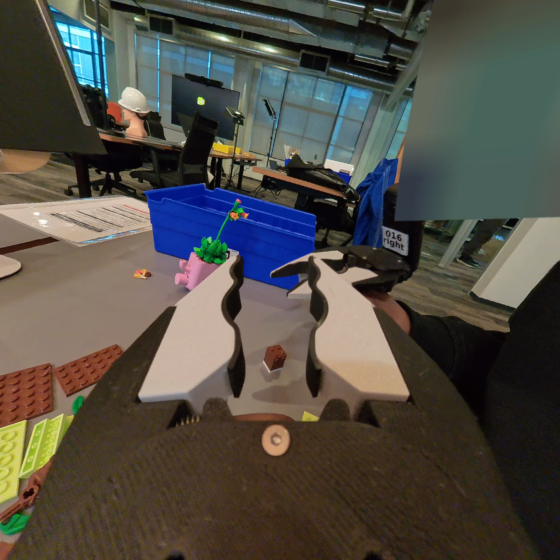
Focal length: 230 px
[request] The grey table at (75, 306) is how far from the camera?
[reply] approx. 27 centimetres
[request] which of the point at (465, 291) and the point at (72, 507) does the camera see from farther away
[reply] the point at (465, 291)
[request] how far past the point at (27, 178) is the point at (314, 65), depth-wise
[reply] approx. 229 centimetres
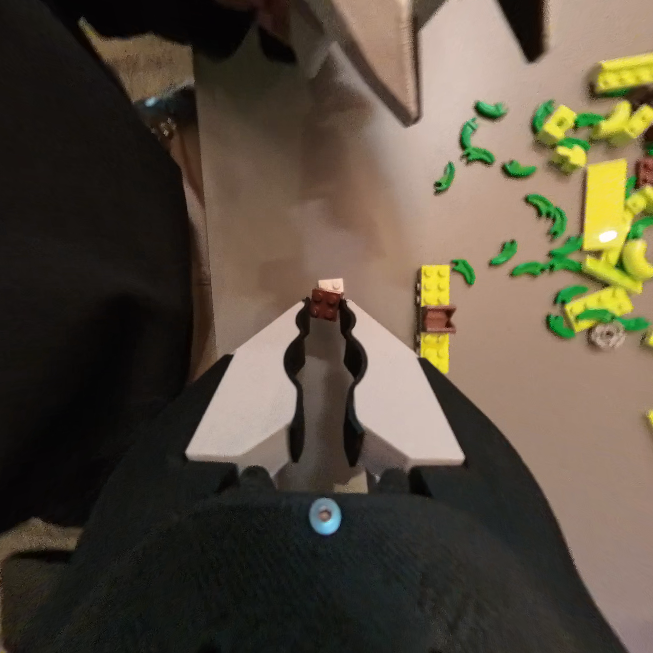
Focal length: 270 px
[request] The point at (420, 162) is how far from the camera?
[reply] approx. 17 centimetres
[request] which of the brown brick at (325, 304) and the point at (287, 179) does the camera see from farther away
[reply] the point at (287, 179)
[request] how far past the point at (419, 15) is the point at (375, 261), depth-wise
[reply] approx. 6 centimetres
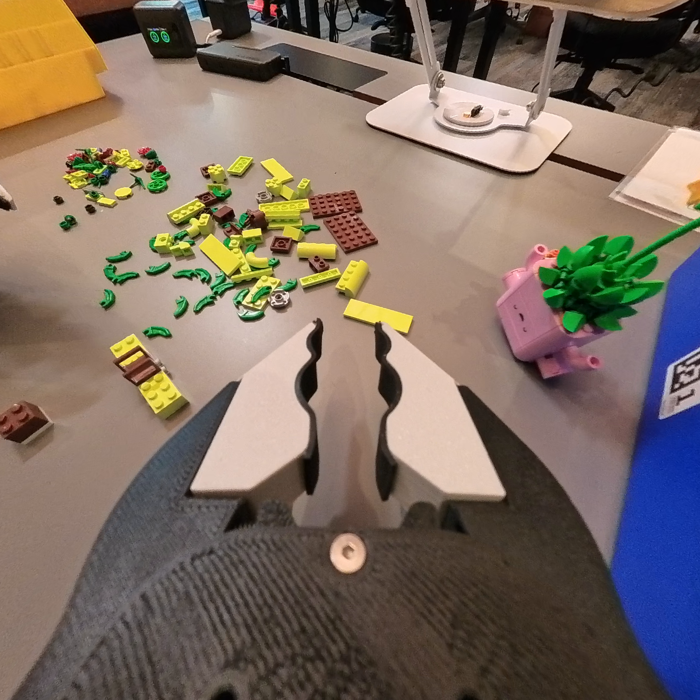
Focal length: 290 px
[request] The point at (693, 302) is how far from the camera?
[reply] approx. 18 centimetres
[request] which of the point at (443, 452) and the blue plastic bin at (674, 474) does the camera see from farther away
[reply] the blue plastic bin at (674, 474)
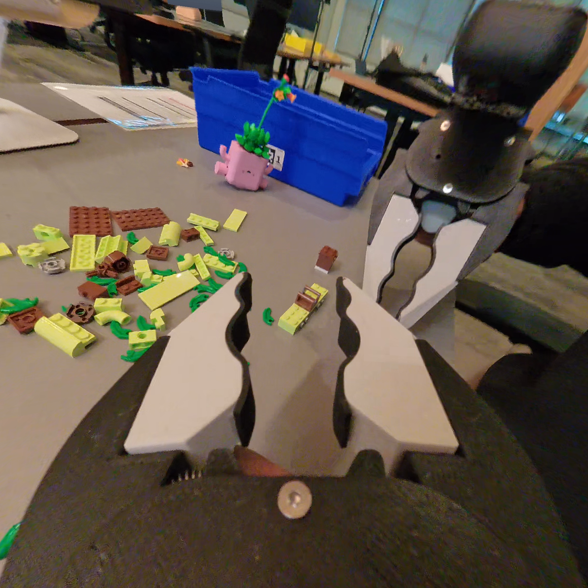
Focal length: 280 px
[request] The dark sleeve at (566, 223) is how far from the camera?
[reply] approx. 25 centimetres
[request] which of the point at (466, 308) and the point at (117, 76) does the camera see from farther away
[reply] the point at (117, 76)
